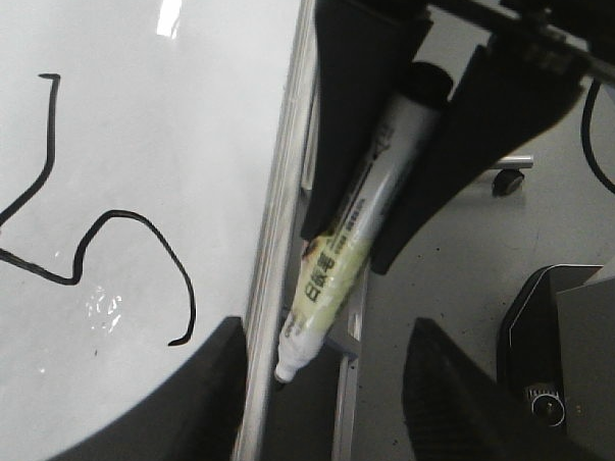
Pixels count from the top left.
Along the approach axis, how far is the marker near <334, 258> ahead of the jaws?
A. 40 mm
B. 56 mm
A. 40 mm
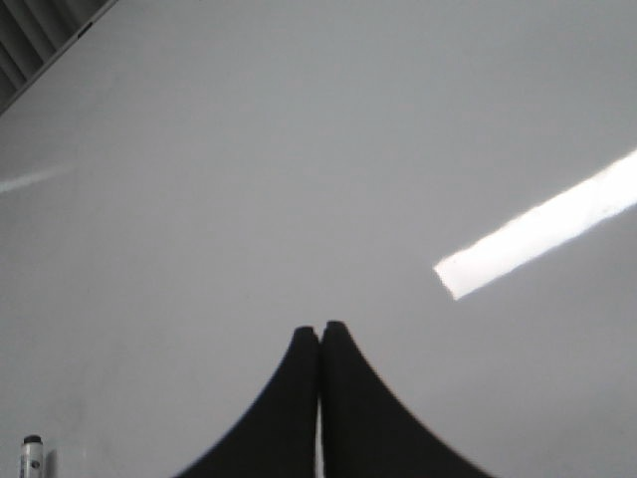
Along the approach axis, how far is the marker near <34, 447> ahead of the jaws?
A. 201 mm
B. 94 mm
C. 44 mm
A. 201 mm
